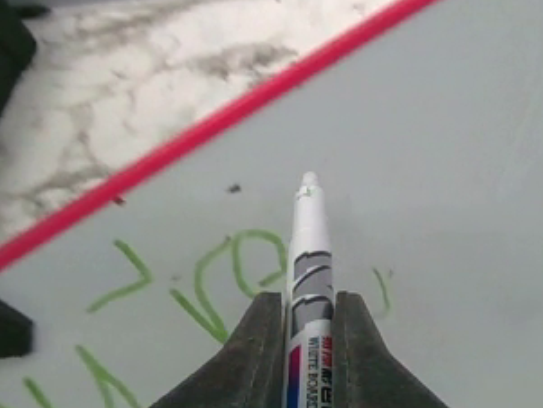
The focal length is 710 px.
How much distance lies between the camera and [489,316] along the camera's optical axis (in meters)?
0.27

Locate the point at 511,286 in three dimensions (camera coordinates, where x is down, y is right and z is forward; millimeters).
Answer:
(32, 93, 267)

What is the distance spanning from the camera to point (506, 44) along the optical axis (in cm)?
23.5

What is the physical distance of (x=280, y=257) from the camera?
24.6 cm

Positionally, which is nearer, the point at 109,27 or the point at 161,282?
the point at 161,282

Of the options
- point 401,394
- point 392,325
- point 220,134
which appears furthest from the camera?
point 392,325

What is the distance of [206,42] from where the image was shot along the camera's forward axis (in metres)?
0.65

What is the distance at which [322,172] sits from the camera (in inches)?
9.46

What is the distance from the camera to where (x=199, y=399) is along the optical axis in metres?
0.09

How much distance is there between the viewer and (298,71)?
0.750 feet

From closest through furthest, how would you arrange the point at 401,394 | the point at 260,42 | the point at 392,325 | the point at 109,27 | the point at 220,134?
the point at 401,394
the point at 220,134
the point at 392,325
the point at 260,42
the point at 109,27

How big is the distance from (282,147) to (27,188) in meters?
0.45

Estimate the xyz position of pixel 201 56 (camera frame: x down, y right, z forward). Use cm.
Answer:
(-13.1, -6.1, 64.4)

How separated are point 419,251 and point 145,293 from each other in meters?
0.10

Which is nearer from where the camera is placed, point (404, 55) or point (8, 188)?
point (404, 55)

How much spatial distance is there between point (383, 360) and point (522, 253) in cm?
17.7

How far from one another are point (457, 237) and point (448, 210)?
0.46 inches

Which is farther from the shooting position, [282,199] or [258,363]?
[282,199]

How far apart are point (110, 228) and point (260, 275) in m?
0.05

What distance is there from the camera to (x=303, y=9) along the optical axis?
632mm

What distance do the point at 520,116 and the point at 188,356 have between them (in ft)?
0.48

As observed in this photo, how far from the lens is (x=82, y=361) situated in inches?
9.79

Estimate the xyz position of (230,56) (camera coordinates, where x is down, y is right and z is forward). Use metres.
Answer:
(-0.129, -0.035, 0.632)
